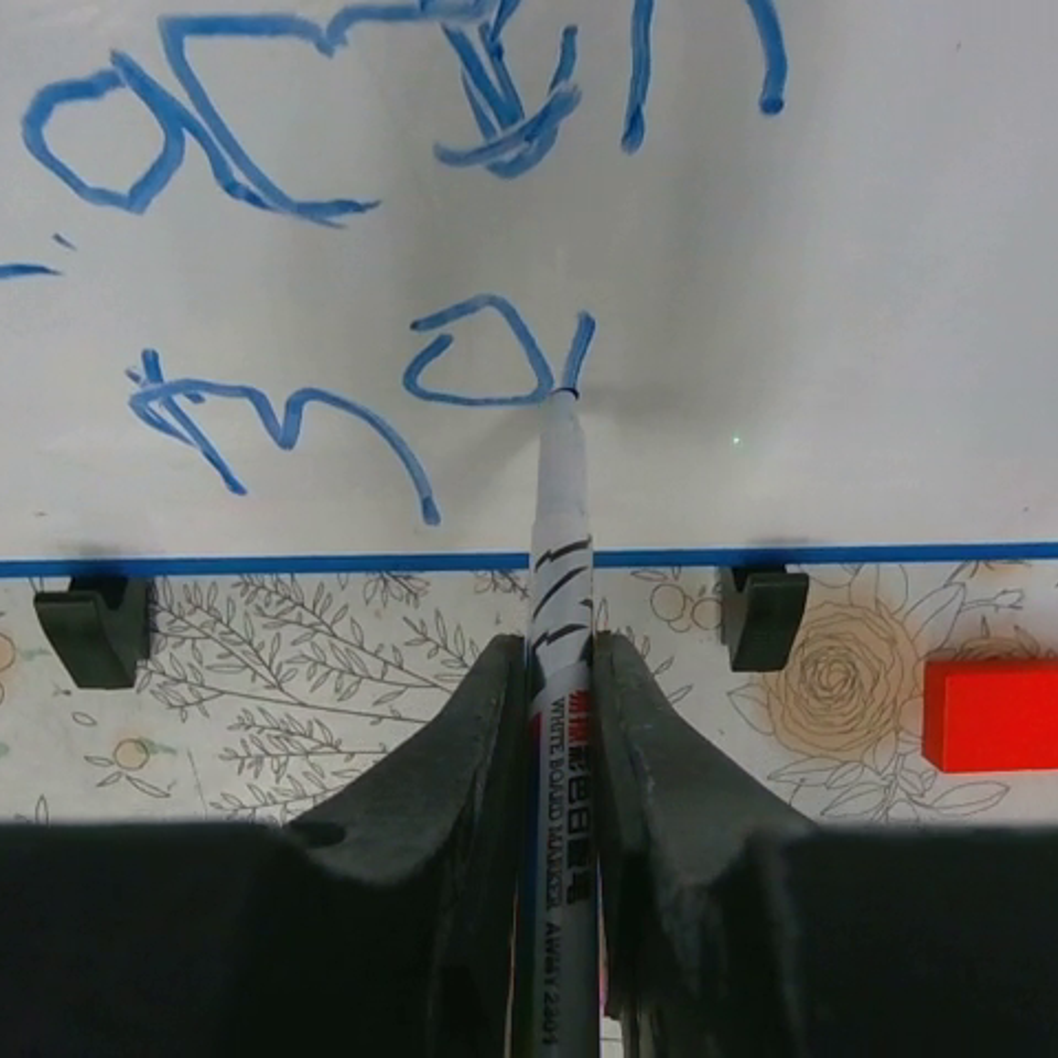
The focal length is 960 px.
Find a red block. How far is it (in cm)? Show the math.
Location: (1039, 715)
Edges: (1028, 659), (1032, 769)
Apparent span = sqrt((1032 - 1028)^2 + (769 - 659)^2) = 110 px
True span: about 2.7 cm
Distance from the camera = focal length * true span / apparent span = 960 * 2.7 / 110 = 23.6 cm
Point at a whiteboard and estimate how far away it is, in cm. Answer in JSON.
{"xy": [124, 281], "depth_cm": 15.2}
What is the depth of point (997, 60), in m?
0.125
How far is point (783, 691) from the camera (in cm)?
24.3
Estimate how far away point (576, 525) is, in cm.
15.6
